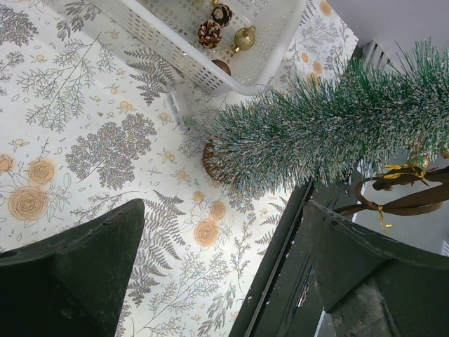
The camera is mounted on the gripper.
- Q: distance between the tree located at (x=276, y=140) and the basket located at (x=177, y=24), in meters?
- Around 0.30 m, point to point.
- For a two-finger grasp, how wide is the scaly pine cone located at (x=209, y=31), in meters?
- 0.04 m or so.
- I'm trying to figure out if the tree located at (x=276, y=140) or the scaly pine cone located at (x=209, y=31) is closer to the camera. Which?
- The tree sits closer.
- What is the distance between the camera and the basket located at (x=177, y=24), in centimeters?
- The basket located at (x=177, y=24) sits about 46 cm away.
